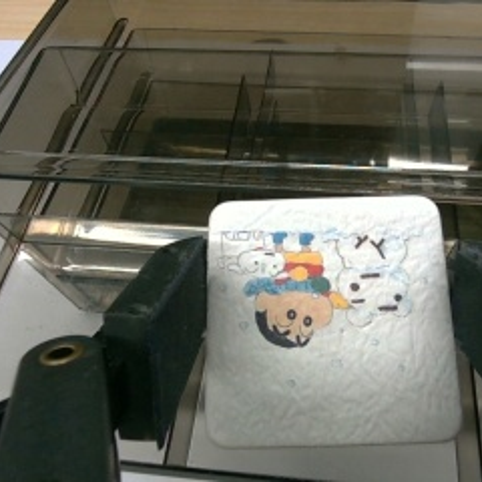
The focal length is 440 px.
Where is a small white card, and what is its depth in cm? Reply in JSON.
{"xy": [332, 322], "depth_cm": 8.6}
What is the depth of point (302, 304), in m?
0.087
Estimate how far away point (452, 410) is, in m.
0.080
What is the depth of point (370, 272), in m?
0.090
